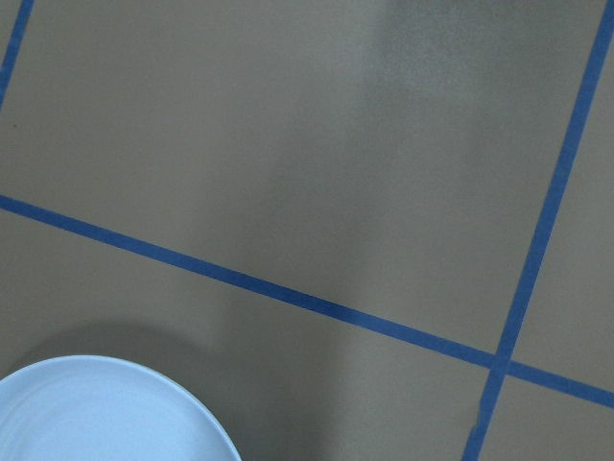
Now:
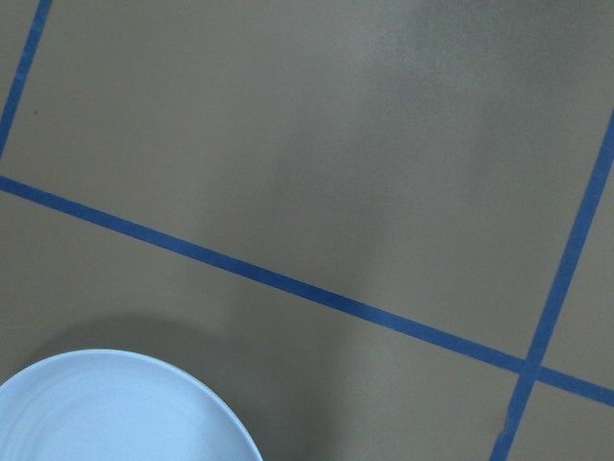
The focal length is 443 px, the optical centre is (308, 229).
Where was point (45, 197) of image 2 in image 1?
[26, 208]
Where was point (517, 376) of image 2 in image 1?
[488, 370]
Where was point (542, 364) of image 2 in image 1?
[511, 358]
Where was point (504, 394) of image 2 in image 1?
[476, 388]
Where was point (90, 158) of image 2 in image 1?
[70, 170]
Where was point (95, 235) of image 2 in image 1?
[76, 245]
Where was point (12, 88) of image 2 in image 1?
out of view
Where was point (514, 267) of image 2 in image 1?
[482, 265]
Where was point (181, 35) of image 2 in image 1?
[156, 47]
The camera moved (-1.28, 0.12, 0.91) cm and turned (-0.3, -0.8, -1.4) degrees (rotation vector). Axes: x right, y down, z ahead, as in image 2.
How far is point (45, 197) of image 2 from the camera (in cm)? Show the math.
In image 1: (26, 208)
Lens distortion: small
Corrected for the turn = (26, 208) rotated by (0.3, 0.8, 1.4) degrees = (35, 199)
Disparity in x = 35 − 45 = -10 px
Pixels from centre = 35 − 308 = -273 px
Depth = (focal length × move right − pixels from centre × move ahead) ÷ disparity = (443 × (-1.28) − (-273) × 0.91) ÷ (-10) = (-567.04 − (-248.43)) ÷ (-10) = -318.61 ÷ (-10) = 31.9 cm
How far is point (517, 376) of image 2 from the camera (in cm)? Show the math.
In image 1: (488, 370)
Lens distortion: small
Corrected for the turn = (488, 370) rotated by (0.3, 0.8, 1.4) degrees = (491, 373)
Disparity in x = 491 − 517 = -26 px
Pixels from centre = 491 − 308 = 183 px
Depth = (focal length × move right − pixels from centre × move ahead) ÷ disparity = (443 × (-1.28) − 183 × 0.91) ÷ (-26) = (-567.04 − 166.53) ÷ (-26) = -733.57 ÷ (-26) = 28.2 cm
